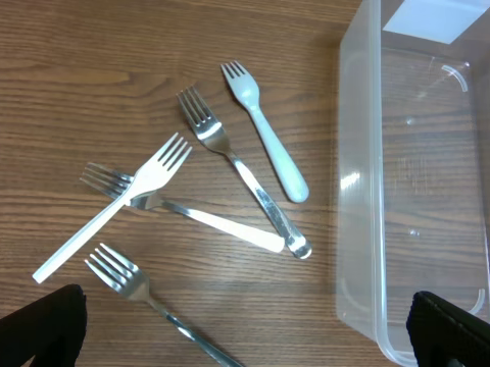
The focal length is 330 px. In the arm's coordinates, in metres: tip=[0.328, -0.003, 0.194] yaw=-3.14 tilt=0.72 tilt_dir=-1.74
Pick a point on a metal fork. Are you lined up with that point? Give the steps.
Metal fork: pixel (208, 128)
Where the gripper would land, going straight down: (212, 278)
Error right in the picture ≈ -0.009 m
Error up in the picture ≈ 0.137 m
Picture right, in the arm's axes = (cos(yaw), sin(yaw)) = (cos(-3.14), sin(-3.14)) = (-1.000, -0.002)
Picture up, in the arm's axes = (-sin(yaw), cos(yaw)) = (0.002, -1.000)
Move = error right × picture right + error up × picture up = -0.009 × (-1.000, -0.002) + 0.137 × (0.002, -1.000) = (0.009, -0.137) m
New position = tip + move = (0.328, -0.003) + (0.009, -0.137) = (0.337, -0.140) m
Length of the move = √(0.009² + (-0.137)²) = 0.137 m
Lined up (within 0.02 m)? 0.137 ≥ 0.02, so no
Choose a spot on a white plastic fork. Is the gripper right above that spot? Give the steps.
White plastic fork: pixel (242, 83)
Where the gripper would land, going straight down: (212, 278)
Error right in the picture ≈ 0.021 m
Error up in the picture ≈ 0.186 m
Picture right, in the arm's axes = (cos(yaw), sin(yaw)) = (cos(-3.14), sin(-3.14)) = (-1.000, -0.002)
Picture up, in the arm's axes = (-sin(yaw), cos(yaw)) = (0.002, -1.000)
Move = error right × picture right + error up × picture up = 0.021 × (-1.000, -0.002) + 0.186 × (0.002, -1.000) = (-0.021, -0.186) m
New position = tip + move = (0.328, -0.003) + (-0.021, -0.186) = (0.307, -0.189) m
Length of the move = √((-0.021)² + (-0.186)²) = 0.187 m
Lined up (within 0.02 m)? 0.187 ≥ 0.02, so no
